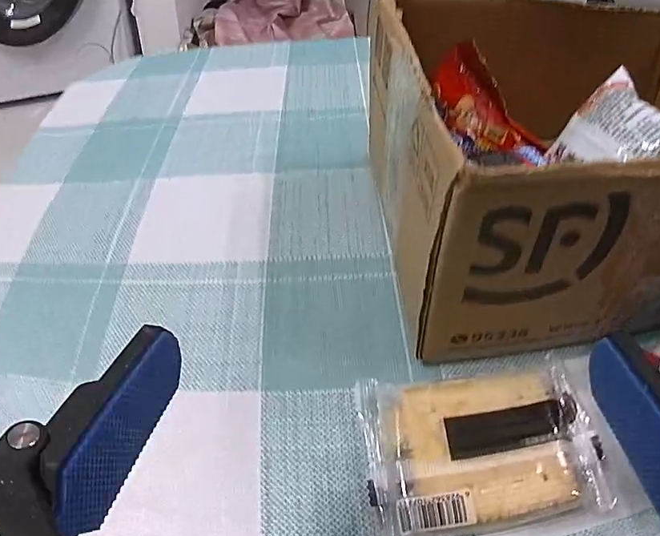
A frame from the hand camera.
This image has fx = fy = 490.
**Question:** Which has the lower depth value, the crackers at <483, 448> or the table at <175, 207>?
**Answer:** The crackers is nearer the lens.

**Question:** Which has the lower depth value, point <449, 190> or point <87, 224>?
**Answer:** Point <449, 190> is nearer the lens.

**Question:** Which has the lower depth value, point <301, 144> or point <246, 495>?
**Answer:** Point <246, 495> is nearer the lens.

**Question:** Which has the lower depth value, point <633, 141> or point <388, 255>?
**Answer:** Point <633, 141> is nearer the lens.

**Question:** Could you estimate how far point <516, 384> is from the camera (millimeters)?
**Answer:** Around 178 millimeters.

